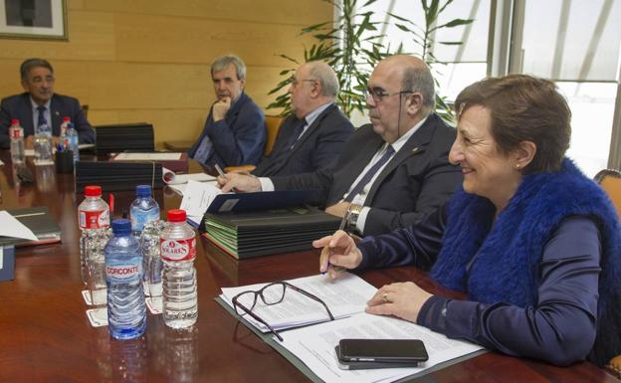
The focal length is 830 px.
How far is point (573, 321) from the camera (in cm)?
122.3
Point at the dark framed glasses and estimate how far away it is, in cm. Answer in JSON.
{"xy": [270, 299], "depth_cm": 137.3}
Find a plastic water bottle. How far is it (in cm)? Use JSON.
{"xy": [124, 284], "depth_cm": 121.6}
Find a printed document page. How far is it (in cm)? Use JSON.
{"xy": [304, 305], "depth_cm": 135.8}
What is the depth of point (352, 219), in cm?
192.3
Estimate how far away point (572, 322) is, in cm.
122.2
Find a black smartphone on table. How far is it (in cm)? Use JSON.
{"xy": [380, 353], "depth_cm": 119.2}
